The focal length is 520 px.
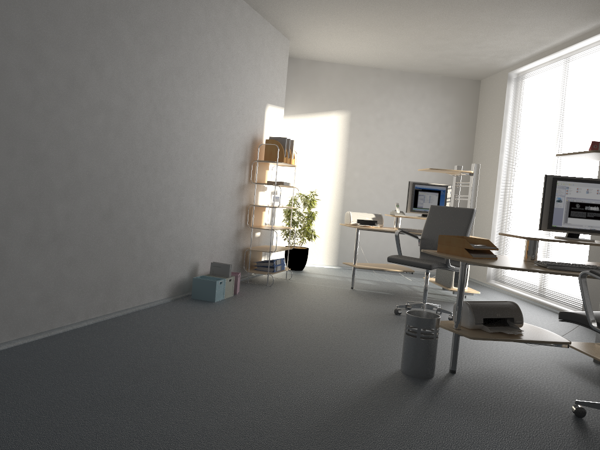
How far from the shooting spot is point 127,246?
4.01m

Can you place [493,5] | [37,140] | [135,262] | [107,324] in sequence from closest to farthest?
[37,140] < [107,324] < [135,262] < [493,5]

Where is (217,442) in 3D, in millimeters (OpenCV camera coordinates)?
(-335, 887, 2117)

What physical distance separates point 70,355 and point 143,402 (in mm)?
815

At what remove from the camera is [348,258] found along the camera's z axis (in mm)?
7775

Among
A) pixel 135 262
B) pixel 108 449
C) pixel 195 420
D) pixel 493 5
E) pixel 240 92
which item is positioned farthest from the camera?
pixel 240 92

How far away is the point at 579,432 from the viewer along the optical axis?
8.31 feet

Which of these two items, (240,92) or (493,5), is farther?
(240,92)

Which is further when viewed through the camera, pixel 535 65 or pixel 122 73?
pixel 535 65

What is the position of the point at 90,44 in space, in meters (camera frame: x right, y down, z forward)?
(-1.39, -1.20, 3.44)

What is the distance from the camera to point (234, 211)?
223 inches

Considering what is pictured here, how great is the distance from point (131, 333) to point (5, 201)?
3.84ft

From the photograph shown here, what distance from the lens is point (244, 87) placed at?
560 cm

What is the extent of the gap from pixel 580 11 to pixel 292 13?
2851mm

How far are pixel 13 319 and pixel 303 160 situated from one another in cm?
506

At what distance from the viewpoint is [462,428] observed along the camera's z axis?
8.08 feet

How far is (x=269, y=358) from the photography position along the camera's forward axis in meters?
3.25

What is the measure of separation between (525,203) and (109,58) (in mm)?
5157

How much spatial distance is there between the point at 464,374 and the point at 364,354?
0.65 meters

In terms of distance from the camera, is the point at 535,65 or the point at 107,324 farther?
the point at 535,65

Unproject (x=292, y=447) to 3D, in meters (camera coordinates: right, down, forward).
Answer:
(-0.03, 0.91, 2.13)

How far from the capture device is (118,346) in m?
3.23

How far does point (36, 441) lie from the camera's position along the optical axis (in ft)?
6.58
